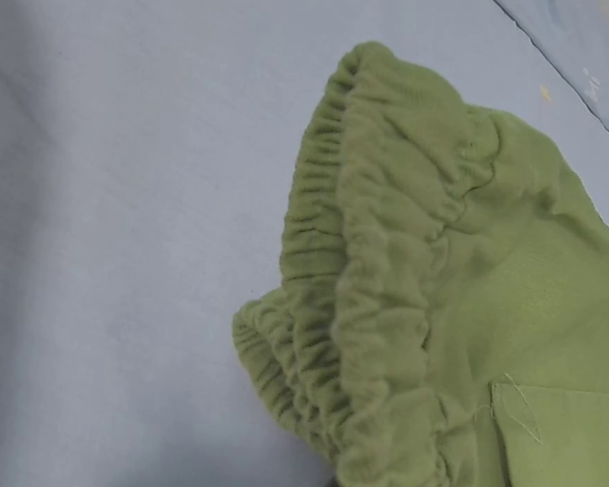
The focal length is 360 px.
Input: So how far away from us is pixel [165, 197] in this picture in inches? Just the number.
Output: 4.1
Input: Which has the larger depth value, pixel [524, 223] or pixel [481, 173]?
Output: pixel [524, 223]
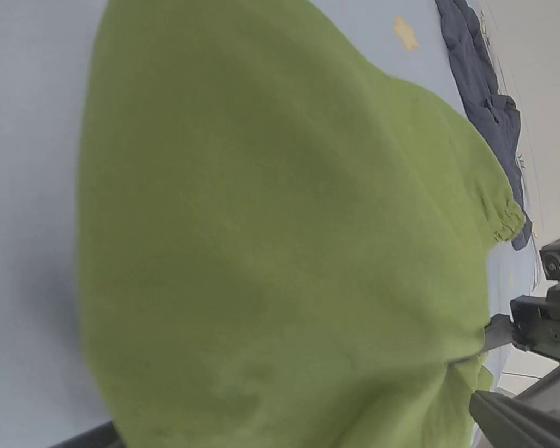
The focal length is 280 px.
Input: So how far away from us is pixel [528, 270] in this picture in inches? Just the number.
Output: 20.5
Input: Which has the larger depth value, pixel [506, 18] or pixel [473, 29]?
Output: pixel [506, 18]
